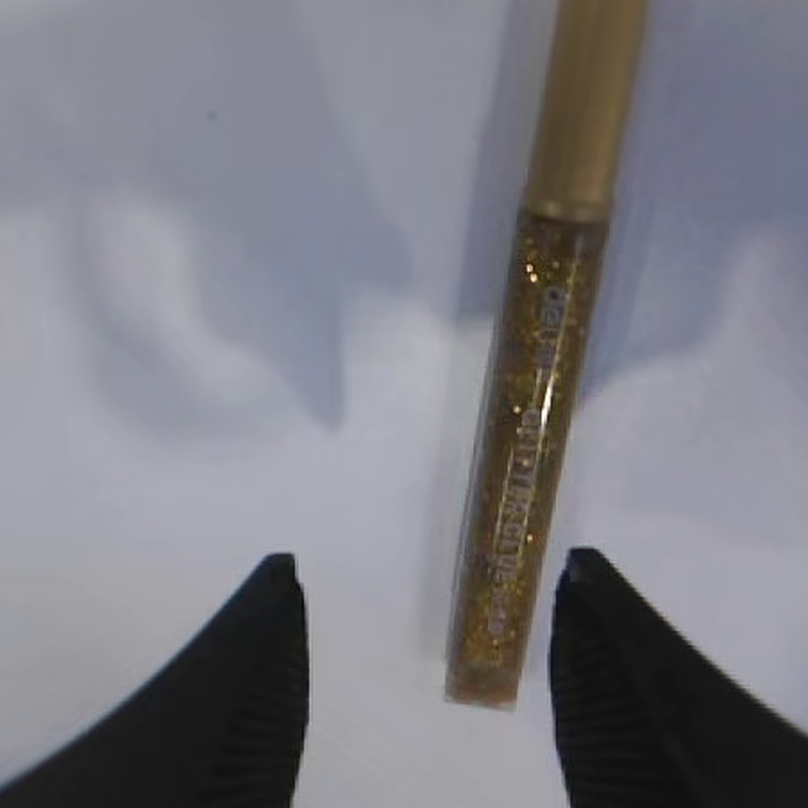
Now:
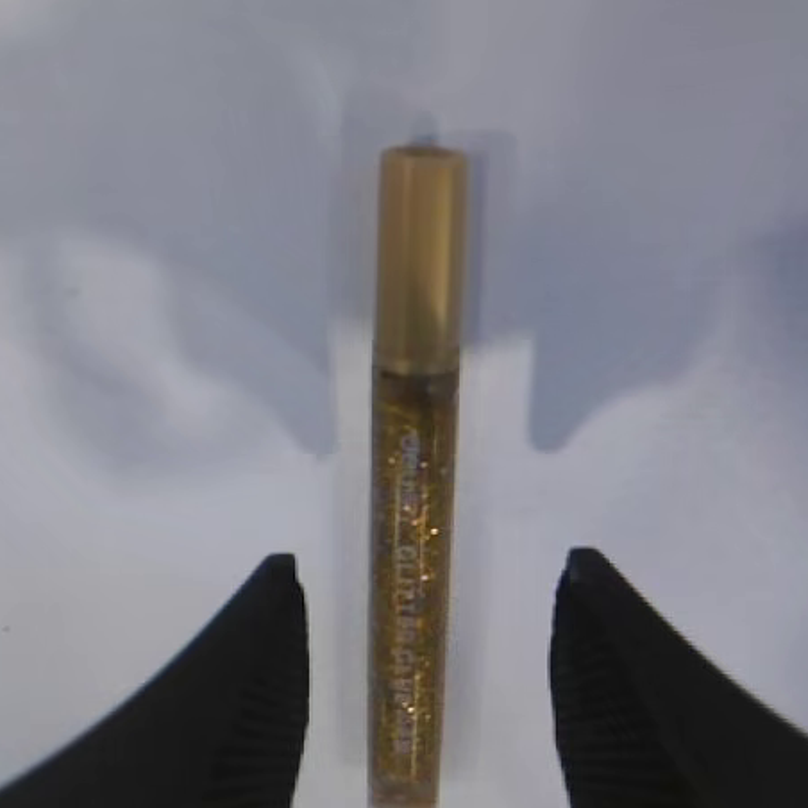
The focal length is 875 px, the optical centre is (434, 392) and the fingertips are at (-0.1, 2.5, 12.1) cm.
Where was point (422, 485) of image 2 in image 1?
[558, 345]
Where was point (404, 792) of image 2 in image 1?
[487, 680]
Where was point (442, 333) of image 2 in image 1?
[600, 179]
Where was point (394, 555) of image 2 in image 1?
[518, 419]
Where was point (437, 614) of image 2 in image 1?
[548, 489]
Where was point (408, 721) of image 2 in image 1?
[503, 601]
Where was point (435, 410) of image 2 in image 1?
[582, 263]
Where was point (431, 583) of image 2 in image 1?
[550, 454]
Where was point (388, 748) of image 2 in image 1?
[480, 629]
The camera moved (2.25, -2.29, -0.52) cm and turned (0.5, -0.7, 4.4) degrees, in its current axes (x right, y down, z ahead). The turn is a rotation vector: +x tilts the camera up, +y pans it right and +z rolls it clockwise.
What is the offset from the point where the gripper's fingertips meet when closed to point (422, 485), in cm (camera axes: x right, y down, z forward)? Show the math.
Same point in image 1: (558, 345)
Lens distortion: small
Without the rotation = (558, 345) rotated by (-0.5, 0.7, -4.4) degrees = (565, 343)
Parallax in x = 565 − 422 = 143 px
Pixels from centre = 565 − 434 = 131 px
Depth = (focal length × move right − pixels from centre × move ahead) ÷ parallax = (875 × 2.25 − 131 × (-0.52)) ÷ 143 = (1968.75 − (-68.12)) ÷ 143 = 2036.87 ÷ 143 = 14.2 cm
Right of the camera = (x − centre x) × depth ÷ focal length = (422 − 434) × 14.2 ÷ 875 = -0.2 cm
Down from the camera = (y − centre y) × depth ÷ focal length = (485 − 392) × 14.2 ÷ 875 = 1.5 cm
From the fingertips = (right, down, depth) − fingertips = (-0.2, 1.5, 14.2) − (-0.1, 2.5, 12.1) = (-0.1, -1.0, 2.1) cm
Between the fingers? no
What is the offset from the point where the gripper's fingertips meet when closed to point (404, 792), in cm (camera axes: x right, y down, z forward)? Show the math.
Same point in image 1: (487, 680)
Lens distortion: small
Without the rotation = (487, 680) rotated by (-0.5, 0.7, -4.4) degrees = (520, 683)
Parallax in x = 520 − 404 = 116 px
Pixels from centre = 520 − 434 = 86 px
Depth = (focal length × move right − pixels from centre × move ahead) ÷ parallax = (875 × 2.25 − 86 × (-0.52)) ÷ 116 = (1968.75 − (-44.72)) ÷ 116 = 2013.47 ÷ 116 = 17.4 cm
Right of the camera = (x − centre x) × depth ÷ focal length = (404 − 434) × 17.4 ÷ 875 = -0.6 cm
Down from the camera = (y − centre y) × depth ÷ focal length = (792 − 392) × 17.4 ÷ 875 = 8.0 cm
From the fingertips = (right, down, depth) − fingertips = (-0.6, 8.0, 17.4) − (-0.1, 2.5, 12.1) = (-0.5, 5.5, 5.3) cm
Between the fingers? no
